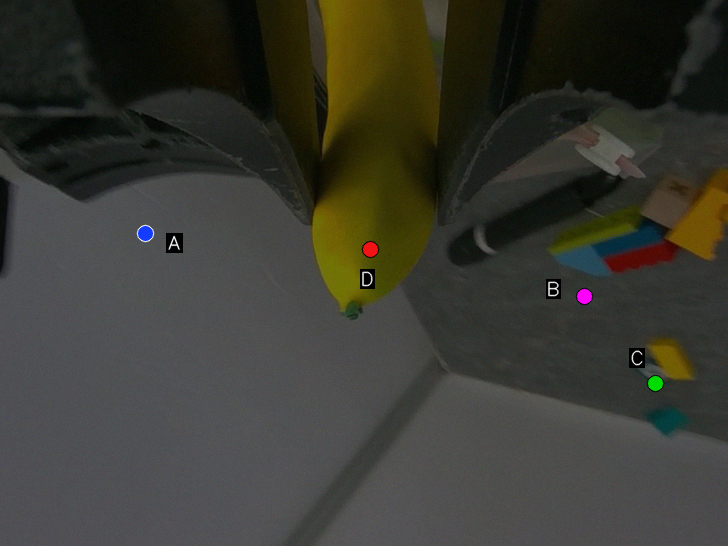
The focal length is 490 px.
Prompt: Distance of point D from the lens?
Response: The camera is 0.113 m from point D.

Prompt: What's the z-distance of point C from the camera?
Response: Depth: 0.588 m.

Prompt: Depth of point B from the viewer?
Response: The depth is 0.574 m.

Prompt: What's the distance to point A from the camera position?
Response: About 0.598 m from the camera.

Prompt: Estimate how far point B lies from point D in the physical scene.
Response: That's roughly 0.529 m.

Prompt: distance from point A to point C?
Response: About 0.645 m.

